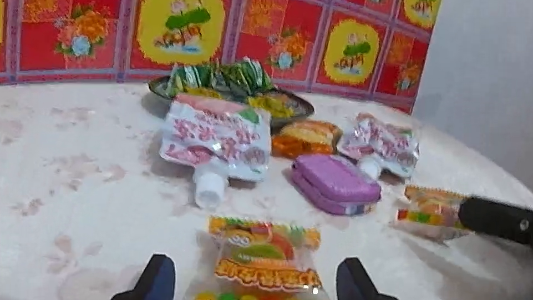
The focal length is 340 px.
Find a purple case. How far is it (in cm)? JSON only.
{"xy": [333, 184], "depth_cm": 20.4}
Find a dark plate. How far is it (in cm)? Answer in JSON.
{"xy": [161, 81], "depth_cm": 35.4}
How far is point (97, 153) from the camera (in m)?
0.218
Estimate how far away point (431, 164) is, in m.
0.323
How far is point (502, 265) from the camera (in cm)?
17.8
